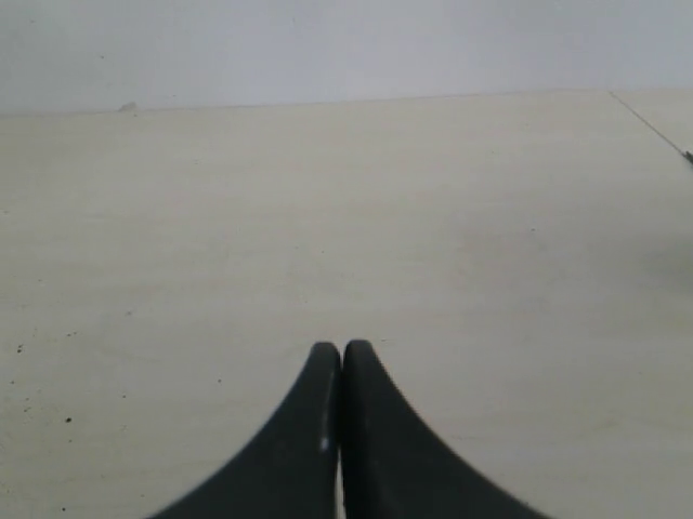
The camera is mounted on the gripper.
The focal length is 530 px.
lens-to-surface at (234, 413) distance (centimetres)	30.9
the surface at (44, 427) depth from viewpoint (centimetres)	30.5
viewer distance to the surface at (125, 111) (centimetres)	66.7
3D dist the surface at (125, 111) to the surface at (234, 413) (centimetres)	48.8
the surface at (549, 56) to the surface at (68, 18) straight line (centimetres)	55.2
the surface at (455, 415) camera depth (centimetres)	30.5
